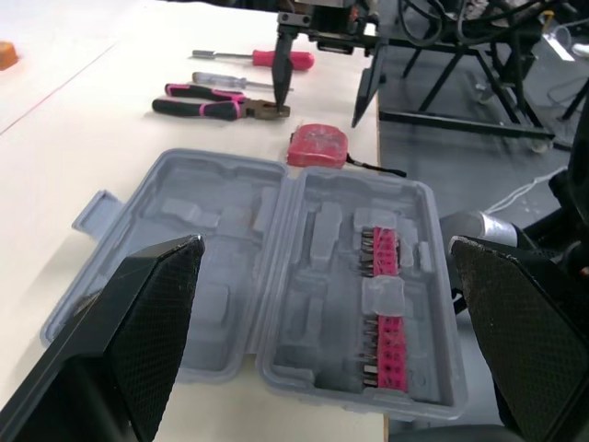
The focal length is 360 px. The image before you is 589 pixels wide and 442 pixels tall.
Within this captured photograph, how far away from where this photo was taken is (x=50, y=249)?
0.889 ft

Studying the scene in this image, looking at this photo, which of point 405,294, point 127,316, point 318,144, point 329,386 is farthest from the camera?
point 318,144

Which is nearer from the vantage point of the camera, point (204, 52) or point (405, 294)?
point (405, 294)

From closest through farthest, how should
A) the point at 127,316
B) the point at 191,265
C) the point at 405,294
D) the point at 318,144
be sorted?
1. the point at 127,316
2. the point at 191,265
3. the point at 405,294
4. the point at 318,144

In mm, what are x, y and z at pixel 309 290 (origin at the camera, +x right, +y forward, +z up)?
(10, 254, -50)

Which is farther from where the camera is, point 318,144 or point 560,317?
point 318,144

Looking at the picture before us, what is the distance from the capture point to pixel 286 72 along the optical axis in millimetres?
378

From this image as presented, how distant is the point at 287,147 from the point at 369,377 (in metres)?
0.249

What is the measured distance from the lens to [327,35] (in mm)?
350

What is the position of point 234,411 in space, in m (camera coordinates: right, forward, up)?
(-0.035, 0.202, -0.109)

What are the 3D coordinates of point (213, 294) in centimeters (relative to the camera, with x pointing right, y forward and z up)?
(-5.7, 24.7, -5.2)

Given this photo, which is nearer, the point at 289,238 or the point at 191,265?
the point at 191,265

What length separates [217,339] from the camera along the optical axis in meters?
0.225

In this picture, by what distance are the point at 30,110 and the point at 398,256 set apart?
0.434 m

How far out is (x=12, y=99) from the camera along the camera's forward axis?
1.380 feet

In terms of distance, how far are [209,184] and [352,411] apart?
0.220 m

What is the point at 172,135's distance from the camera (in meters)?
0.387

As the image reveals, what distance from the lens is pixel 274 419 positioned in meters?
0.200

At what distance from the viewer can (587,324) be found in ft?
0.195

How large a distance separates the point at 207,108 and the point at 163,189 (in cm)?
13.2

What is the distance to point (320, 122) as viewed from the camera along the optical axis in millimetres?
424

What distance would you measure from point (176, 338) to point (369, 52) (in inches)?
14.25

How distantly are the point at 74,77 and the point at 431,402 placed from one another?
540 millimetres
